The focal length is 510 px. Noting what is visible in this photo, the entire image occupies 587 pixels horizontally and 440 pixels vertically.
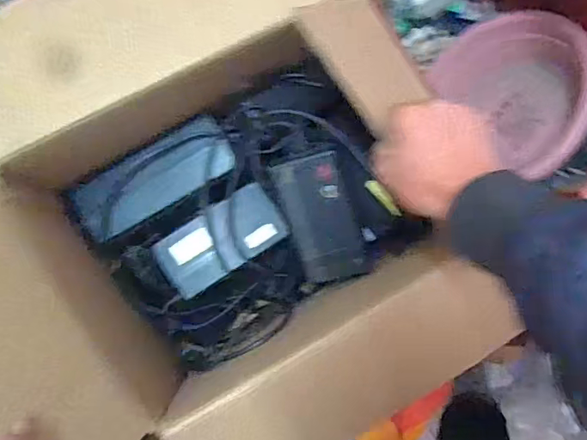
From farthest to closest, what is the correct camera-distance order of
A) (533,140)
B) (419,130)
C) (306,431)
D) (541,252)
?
(533,140), (306,431), (419,130), (541,252)

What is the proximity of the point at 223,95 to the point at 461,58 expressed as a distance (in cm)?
61.9

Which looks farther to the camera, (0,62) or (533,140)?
(533,140)

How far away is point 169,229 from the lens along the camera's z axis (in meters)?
0.639

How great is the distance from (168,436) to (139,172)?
309mm

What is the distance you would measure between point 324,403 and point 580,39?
29.06 inches

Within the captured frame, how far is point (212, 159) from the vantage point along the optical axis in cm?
63.6

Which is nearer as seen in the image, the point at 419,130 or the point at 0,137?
the point at 419,130

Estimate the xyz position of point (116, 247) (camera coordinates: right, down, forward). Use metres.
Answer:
(-0.220, 0.034, 0.642)

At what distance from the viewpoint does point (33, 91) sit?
0.524m

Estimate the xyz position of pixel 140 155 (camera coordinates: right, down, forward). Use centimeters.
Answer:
(-18.8, -8.0, 63.5)

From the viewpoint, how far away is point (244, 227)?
0.635 meters

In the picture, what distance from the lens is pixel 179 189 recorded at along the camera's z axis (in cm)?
64.1

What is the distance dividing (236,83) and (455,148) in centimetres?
32.2

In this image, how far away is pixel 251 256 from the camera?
0.633m

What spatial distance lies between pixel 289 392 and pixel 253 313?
6.23 inches

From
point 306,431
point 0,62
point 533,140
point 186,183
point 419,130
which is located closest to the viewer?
point 419,130

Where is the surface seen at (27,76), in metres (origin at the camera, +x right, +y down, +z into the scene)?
(-0.262, -0.142, 0.516)

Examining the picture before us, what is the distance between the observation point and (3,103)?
0.504 metres

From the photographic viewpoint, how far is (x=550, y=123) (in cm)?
98.5

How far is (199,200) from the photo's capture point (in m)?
0.634

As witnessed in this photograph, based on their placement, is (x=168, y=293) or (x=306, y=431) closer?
(x=306, y=431)

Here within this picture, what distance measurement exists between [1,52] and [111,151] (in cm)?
15.8
